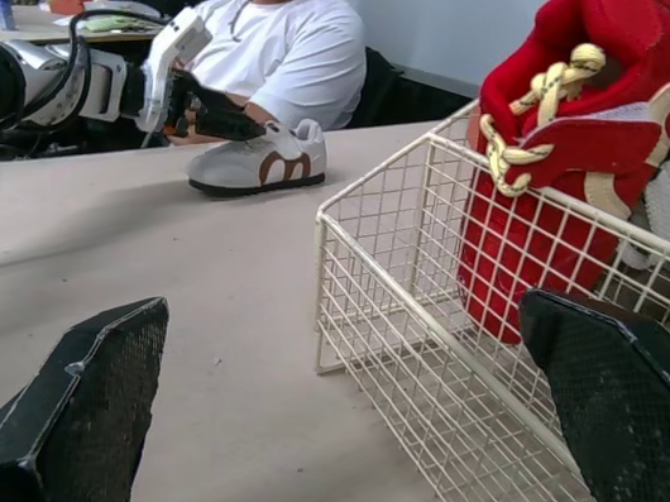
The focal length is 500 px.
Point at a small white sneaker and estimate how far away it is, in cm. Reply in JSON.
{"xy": [282, 159], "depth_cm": 52.2}
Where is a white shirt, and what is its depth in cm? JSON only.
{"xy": [290, 56], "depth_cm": 89.2}
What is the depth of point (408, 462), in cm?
25.0
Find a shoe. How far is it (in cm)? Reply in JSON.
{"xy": [585, 138], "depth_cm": 17.4}
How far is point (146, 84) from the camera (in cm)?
45.3
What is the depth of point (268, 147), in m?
0.518
